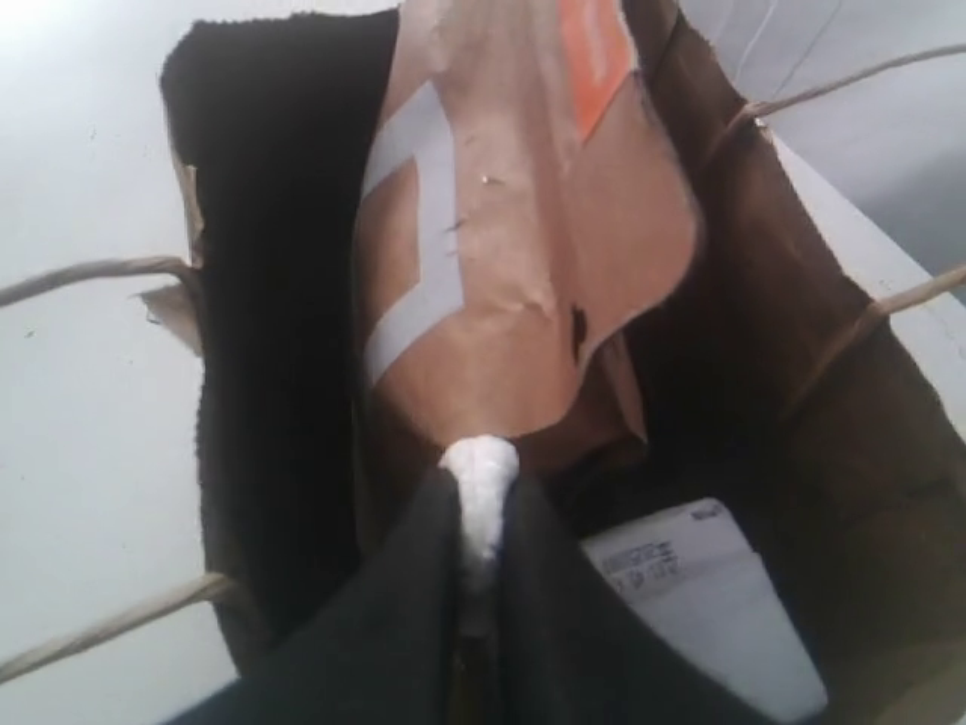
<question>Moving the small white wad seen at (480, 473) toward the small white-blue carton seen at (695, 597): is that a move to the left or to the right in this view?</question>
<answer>right</answer>
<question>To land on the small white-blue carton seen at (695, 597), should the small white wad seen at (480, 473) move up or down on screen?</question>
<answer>down</answer>
